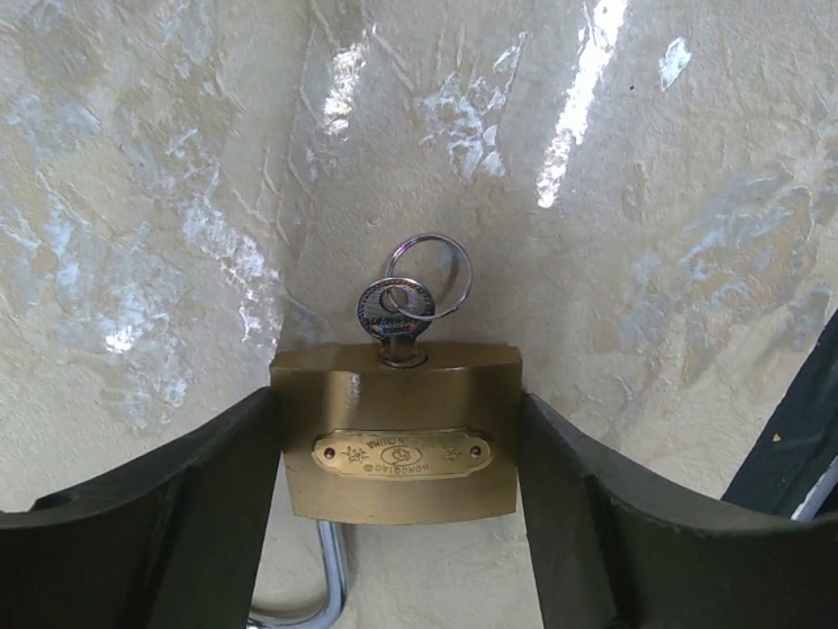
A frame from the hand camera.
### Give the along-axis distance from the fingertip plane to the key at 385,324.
0.7 centimeters

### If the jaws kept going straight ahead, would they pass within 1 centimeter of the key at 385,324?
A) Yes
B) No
B

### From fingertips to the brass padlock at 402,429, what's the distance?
1.7 centimeters

